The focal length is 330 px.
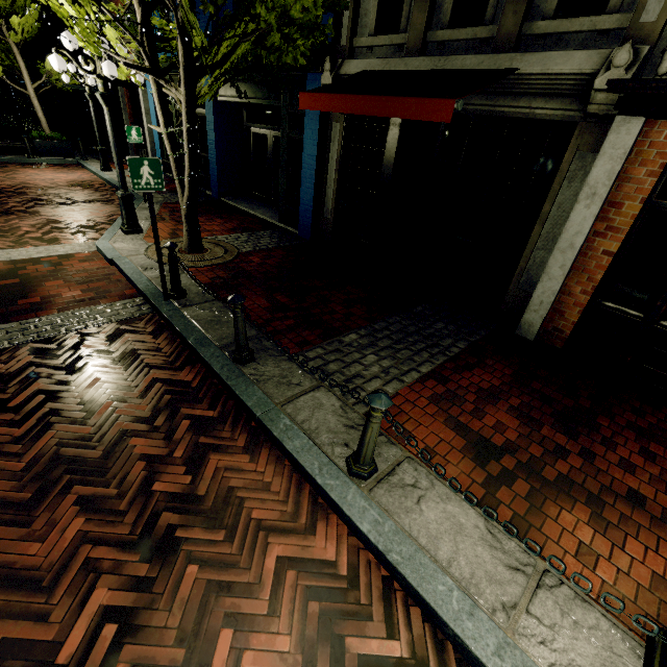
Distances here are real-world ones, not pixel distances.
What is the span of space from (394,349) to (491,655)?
10.5ft

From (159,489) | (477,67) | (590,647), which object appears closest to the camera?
(590,647)

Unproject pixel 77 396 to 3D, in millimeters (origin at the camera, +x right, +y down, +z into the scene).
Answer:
(-2690, 663, 3506)

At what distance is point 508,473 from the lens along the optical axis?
3156mm

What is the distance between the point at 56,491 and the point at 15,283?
444 cm

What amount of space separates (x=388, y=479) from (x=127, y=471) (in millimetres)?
2249

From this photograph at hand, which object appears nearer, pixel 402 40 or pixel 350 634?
pixel 350 634

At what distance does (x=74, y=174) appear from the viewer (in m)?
13.1

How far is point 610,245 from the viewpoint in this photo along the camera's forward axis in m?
4.53

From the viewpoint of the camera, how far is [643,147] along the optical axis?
4047 mm

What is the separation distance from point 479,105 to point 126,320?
20.6ft

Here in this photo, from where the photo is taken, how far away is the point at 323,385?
3.89 metres

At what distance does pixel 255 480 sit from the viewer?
2.92 meters

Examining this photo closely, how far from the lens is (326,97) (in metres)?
5.31

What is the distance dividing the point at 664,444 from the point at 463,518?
113 inches

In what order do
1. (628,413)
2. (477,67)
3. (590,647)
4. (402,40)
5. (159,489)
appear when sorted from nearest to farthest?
(590,647) → (159,489) → (628,413) → (477,67) → (402,40)

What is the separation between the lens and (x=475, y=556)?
2.46 meters

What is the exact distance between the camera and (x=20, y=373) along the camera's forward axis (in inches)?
146

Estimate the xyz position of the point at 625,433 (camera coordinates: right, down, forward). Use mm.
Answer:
(3350, 1141, 3822)

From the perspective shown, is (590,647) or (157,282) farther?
(157,282)

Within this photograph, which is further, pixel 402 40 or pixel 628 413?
pixel 402 40

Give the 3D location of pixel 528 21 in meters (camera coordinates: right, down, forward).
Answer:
(2.76, -4.40, 4.70)

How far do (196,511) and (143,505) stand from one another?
1.37 ft
